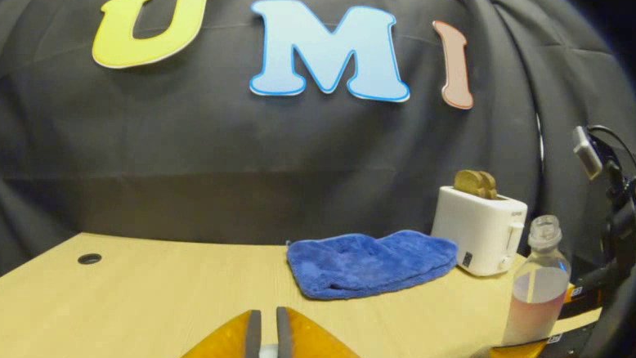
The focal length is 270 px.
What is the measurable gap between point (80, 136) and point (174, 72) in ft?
0.96

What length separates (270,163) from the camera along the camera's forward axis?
55.3 cm

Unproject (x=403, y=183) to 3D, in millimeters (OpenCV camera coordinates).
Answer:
(215, 9, 630)

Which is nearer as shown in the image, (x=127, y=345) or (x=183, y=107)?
(x=127, y=345)

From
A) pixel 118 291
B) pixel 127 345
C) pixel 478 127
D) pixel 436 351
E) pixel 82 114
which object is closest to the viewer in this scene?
pixel 127 345

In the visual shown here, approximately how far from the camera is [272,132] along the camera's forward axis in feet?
1.79

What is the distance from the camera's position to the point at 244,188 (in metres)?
0.55

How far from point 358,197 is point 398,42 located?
0.47m

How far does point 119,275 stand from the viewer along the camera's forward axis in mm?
348

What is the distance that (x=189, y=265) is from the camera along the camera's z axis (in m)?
0.45

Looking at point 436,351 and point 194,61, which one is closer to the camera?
point 436,351

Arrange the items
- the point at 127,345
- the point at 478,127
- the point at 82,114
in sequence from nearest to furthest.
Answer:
the point at 127,345, the point at 82,114, the point at 478,127

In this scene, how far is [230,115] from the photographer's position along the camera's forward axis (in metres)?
0.53

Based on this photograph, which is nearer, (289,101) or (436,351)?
(436,351)

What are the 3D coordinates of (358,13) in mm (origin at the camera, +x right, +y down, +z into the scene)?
(134, -493, 557)

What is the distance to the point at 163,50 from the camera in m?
0.44

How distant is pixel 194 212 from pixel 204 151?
0.527 feet

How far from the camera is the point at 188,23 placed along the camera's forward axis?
0.45m

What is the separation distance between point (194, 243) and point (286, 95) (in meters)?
0.45

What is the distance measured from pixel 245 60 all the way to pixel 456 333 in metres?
0.70

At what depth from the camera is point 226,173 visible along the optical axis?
0.54 metres

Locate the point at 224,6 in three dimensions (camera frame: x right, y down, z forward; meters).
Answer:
(-0.201, -0.506, 0.497)

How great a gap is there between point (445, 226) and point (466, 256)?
0.11 metres
